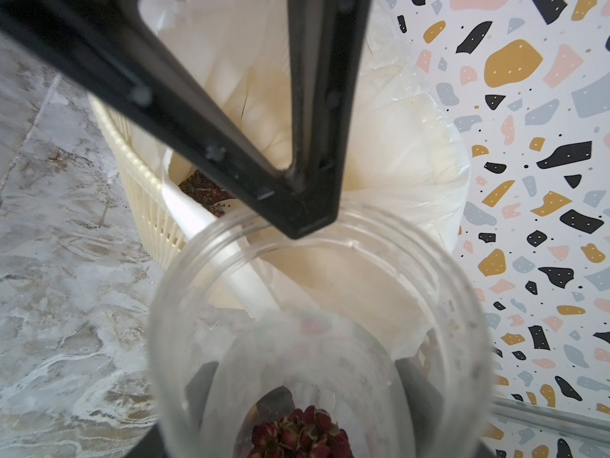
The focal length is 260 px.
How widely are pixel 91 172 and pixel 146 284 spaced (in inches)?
6.11

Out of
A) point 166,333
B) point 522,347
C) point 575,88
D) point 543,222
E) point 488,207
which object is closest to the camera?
point 166,333

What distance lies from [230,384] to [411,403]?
0.061 meters

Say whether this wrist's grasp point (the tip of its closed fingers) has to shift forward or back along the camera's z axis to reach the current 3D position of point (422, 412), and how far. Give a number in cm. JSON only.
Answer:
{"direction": "back", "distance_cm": 2.2}

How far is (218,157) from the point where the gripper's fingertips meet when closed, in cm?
8.0

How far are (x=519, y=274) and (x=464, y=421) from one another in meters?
0.539

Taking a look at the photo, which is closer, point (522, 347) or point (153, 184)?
point (153, 184)

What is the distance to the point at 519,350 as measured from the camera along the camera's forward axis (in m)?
0.503

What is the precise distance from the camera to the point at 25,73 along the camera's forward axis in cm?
33.2

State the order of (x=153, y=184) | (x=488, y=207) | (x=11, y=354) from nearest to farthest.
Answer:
(x=153, y=184)
(x=11, y=354)
(x=488, y=207)

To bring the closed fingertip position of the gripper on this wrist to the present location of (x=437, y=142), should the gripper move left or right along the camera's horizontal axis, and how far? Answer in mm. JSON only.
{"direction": "right", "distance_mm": 131}

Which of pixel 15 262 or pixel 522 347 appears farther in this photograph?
pixel 522 347

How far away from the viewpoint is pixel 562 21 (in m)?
0.319

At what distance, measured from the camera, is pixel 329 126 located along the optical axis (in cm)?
5.4

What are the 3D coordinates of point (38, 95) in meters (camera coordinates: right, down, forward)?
(-0.342, -0.160, 0.333)

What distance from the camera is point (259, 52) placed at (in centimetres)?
25.7

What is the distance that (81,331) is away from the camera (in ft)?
0.992

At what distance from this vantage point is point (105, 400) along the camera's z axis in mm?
299

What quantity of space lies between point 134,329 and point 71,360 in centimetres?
6.2

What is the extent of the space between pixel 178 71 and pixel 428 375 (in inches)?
3.92

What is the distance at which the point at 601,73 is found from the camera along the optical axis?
31.6 cm

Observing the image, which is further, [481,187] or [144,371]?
[481,187]

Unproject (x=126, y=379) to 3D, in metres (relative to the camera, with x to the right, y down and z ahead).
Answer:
(-0.215, 0.168, 0.313)

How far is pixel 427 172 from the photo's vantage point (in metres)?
0.267

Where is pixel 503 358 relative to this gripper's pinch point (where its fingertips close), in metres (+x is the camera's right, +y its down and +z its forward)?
(0.414, 0.202, 0.435)

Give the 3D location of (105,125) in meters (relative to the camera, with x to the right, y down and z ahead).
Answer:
(-0.076, -0.037, 0.098)

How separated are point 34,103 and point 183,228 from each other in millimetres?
397
